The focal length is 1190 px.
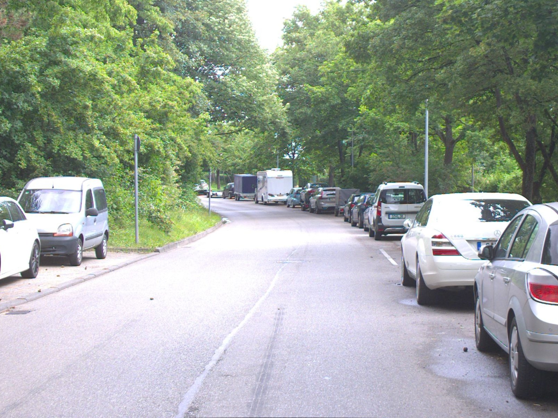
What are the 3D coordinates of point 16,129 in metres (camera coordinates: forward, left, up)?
(29.37, 6.47, 1.96)

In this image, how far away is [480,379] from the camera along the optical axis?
9776 mm

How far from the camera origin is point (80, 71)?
102 ft

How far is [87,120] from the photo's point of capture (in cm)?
3699

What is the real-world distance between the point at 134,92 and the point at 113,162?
2255 mm

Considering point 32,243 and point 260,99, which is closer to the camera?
point 32,243

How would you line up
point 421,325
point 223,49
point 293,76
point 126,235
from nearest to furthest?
1. point 421,325
2. point 126,235
3. point 223,49
4. point 293,76

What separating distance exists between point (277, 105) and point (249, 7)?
19.0 feet

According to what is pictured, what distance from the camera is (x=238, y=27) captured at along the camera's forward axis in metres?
64.1

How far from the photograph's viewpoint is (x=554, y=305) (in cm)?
846

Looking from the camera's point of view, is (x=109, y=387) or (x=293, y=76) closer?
(x=109, y=387)

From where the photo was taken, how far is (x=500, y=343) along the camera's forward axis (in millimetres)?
11245

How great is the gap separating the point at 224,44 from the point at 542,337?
2229 inches

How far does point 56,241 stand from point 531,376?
1625 cm

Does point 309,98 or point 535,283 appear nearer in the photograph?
point 535,283

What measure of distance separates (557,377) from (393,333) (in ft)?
14.6

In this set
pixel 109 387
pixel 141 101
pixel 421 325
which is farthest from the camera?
pixel 141 101

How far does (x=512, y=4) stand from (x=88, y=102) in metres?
14.4

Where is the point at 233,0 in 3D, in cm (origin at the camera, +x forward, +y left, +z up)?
(6550, 252, 1139)

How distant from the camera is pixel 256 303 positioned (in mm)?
16321

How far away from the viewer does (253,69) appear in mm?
70271

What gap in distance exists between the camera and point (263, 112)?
6510cm

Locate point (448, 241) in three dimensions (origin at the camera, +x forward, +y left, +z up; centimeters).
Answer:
(1518, -215, -41)
